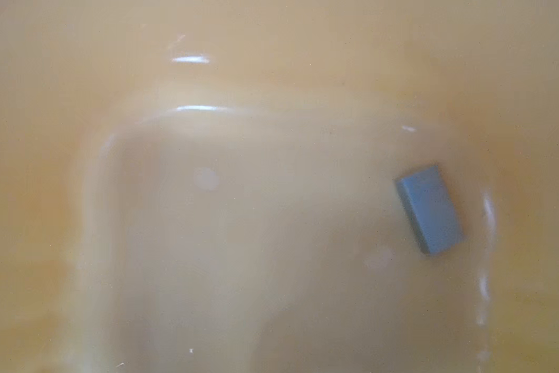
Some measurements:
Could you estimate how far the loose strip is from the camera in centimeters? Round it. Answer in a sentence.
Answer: It's about 12 centimeters away.
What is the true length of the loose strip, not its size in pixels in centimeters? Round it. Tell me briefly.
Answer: Best guess, 3 centimeters.
